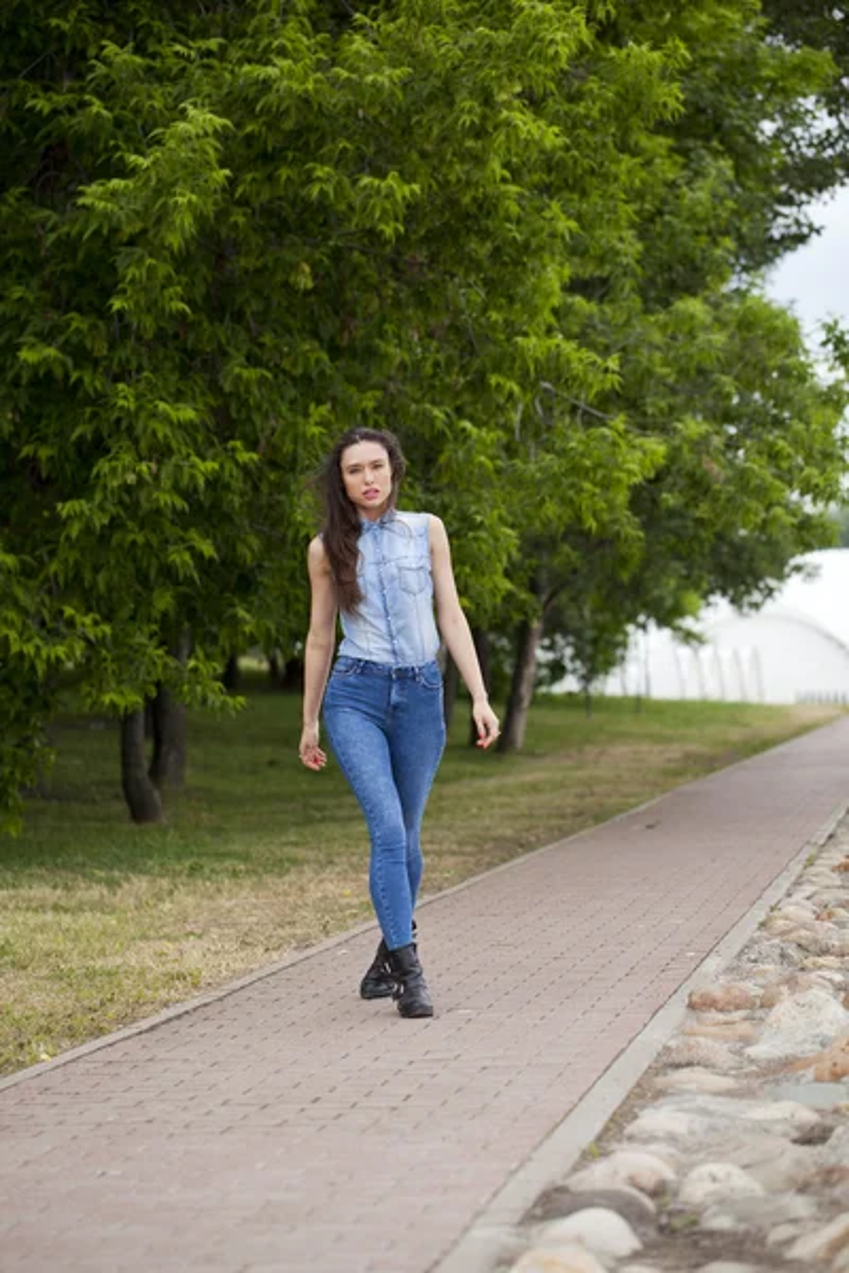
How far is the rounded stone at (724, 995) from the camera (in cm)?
760.2
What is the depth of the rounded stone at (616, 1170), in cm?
512.5
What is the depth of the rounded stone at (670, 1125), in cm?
566.8
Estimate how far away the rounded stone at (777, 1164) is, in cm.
528.1
